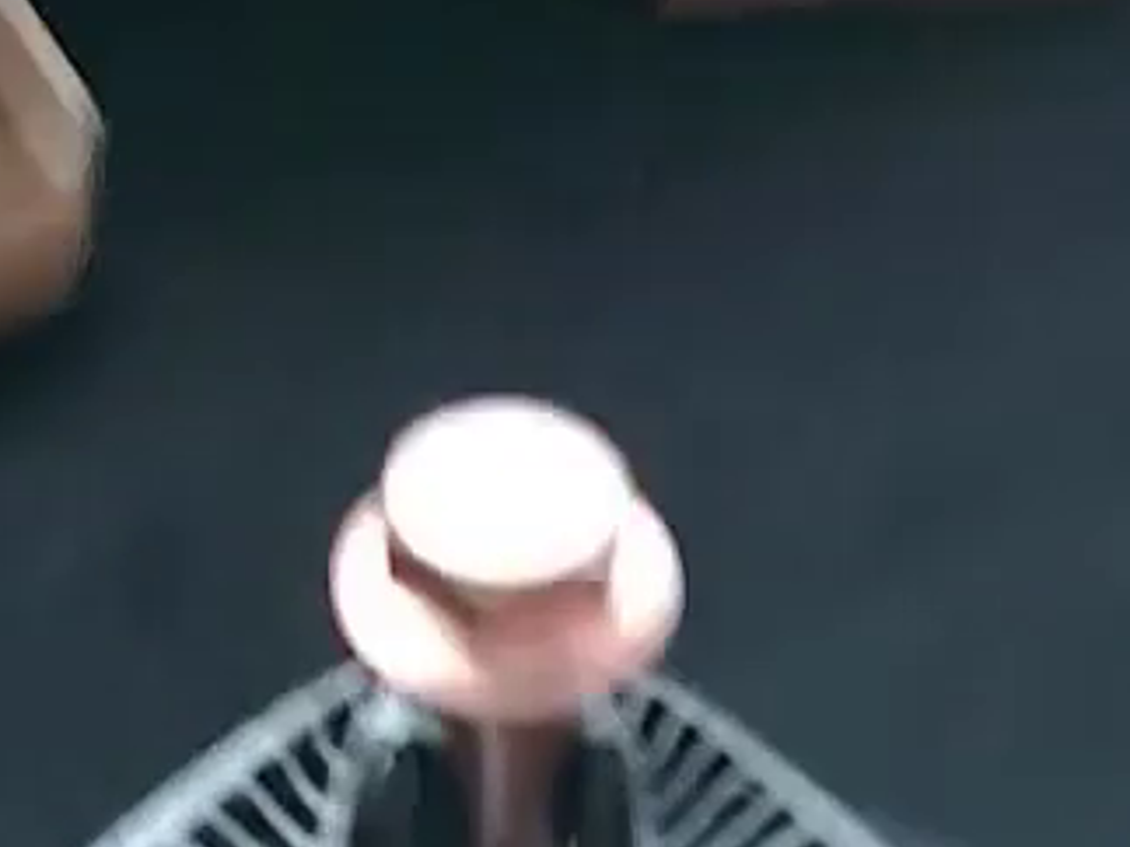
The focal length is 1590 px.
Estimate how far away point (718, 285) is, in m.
0.374
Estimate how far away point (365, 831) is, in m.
0.102
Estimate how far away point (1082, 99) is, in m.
0.449
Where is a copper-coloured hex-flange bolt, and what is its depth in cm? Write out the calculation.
Location: (505, 572)
Edges: (419, 703), (680, 602)
Size in the image = sqrt((680 - 419)^2 + (703 - 602)^2) = 280 px
Actual size: about 1.9 cm
Depth = focal length * actual size / size in the image = 1590 * 1.9 / 280 = 10.8 cm
